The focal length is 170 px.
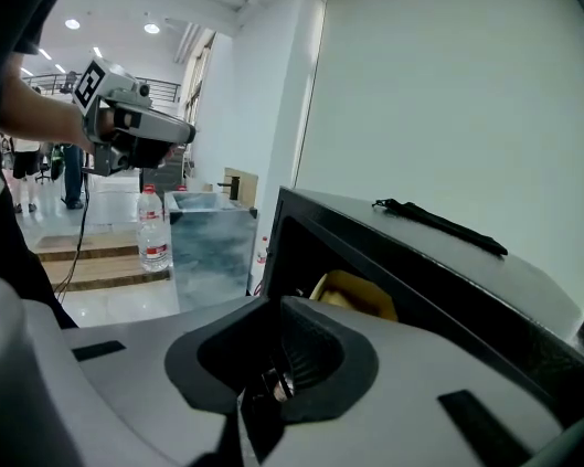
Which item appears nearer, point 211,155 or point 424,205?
point 424,205

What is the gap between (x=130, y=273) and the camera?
107.9 centimetres

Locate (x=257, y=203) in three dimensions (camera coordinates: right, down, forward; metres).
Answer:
(-0.233, -0.203, 1.107)

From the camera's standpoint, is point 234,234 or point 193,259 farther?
point 234,234

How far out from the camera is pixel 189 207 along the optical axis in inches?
43.01

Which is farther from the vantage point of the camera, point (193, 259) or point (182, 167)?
point (182, 167)

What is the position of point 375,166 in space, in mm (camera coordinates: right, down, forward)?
(443, -341, 789)

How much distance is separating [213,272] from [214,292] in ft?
0.603

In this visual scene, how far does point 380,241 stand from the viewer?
0.113m

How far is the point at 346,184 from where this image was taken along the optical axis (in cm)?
92.1

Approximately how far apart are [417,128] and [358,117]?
32.6cm

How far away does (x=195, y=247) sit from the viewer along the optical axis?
0.866m

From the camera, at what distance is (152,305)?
1024 millimetres

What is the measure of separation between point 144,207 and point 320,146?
1.617 m

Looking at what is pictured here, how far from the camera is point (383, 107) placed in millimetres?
680

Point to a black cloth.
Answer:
(441, 224)

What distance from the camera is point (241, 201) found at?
1172 millimetres

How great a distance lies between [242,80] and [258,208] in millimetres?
1216
